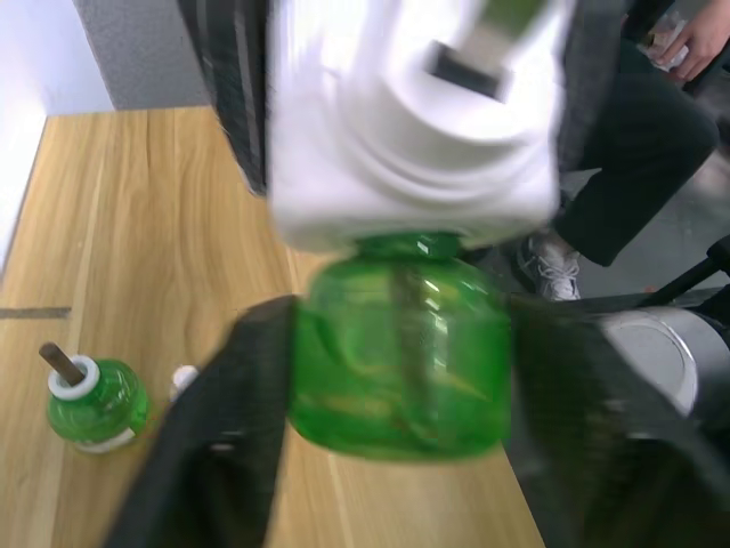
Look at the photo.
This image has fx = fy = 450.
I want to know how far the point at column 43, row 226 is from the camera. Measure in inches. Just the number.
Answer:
13.4
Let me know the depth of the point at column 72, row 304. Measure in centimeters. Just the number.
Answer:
29.8
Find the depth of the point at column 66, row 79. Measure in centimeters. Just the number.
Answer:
48.9
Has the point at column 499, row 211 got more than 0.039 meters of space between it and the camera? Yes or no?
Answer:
Yes
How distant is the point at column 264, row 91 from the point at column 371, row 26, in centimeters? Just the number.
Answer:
2.2
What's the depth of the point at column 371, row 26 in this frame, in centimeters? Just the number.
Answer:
6.6
